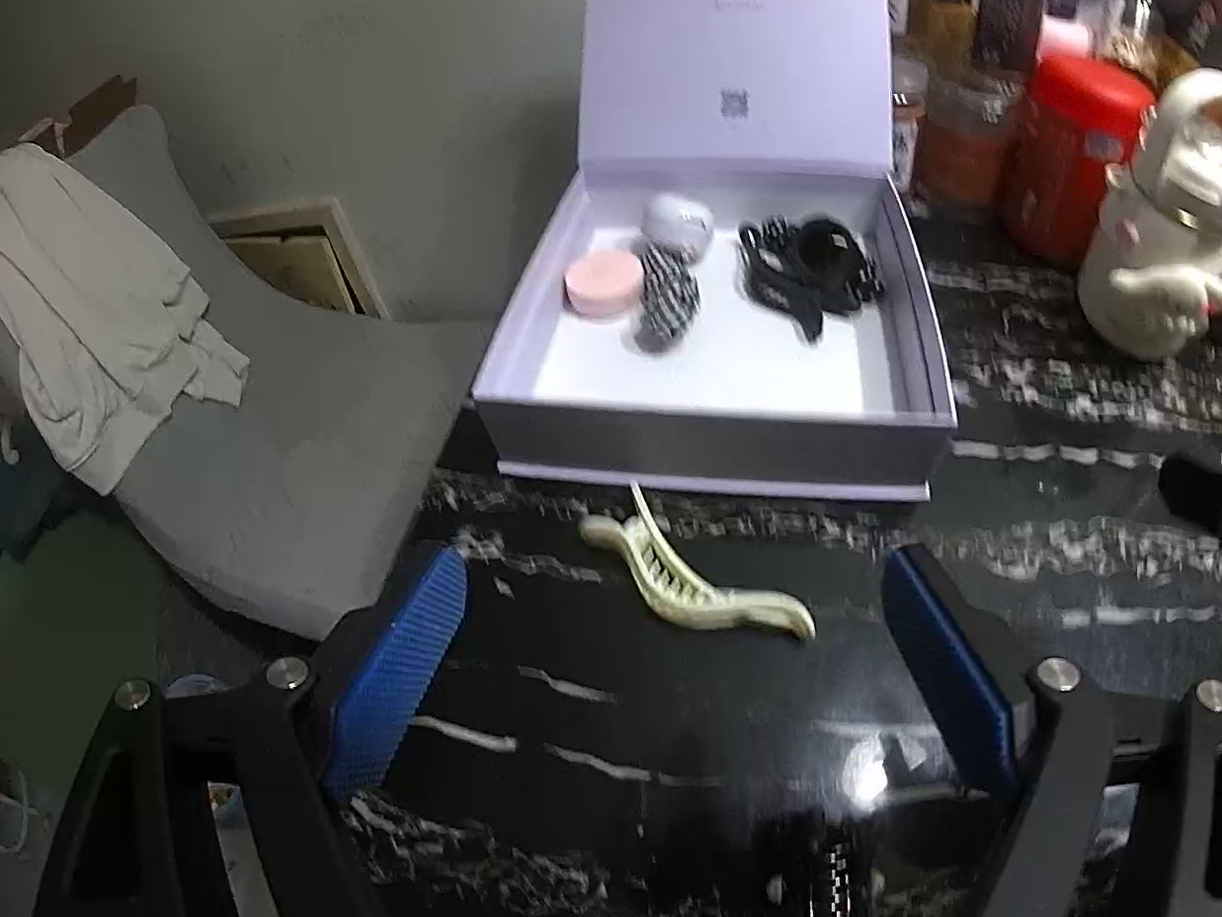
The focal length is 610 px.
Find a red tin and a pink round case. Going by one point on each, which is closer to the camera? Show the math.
Red tin: at (1077, 159), depth ≈ 33.7 cm
Pink round case: at (603, 283), depth ≈ 37.8 cm
Depths: 33.7 < 37.8
Closer to the camera: red tin
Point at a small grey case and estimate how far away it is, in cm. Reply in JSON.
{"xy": [677, 220], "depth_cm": 38.8}
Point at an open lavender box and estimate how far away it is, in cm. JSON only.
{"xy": [716, 446], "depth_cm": 27.4}
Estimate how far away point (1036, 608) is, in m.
0.24
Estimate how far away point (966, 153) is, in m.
0.41
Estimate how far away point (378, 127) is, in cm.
66.7
